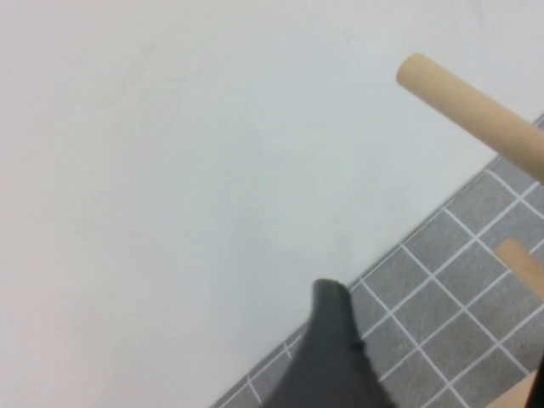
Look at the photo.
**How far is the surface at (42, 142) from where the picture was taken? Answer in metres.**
0.337 metres.

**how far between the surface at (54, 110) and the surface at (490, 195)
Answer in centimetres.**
37.3 centimetres.

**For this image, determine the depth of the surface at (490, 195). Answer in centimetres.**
48.0 centimetres.

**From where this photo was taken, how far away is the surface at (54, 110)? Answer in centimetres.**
32.8 centimetres.

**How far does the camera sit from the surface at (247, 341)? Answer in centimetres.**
52.3 centimetres.

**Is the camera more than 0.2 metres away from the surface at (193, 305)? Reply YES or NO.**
YES.

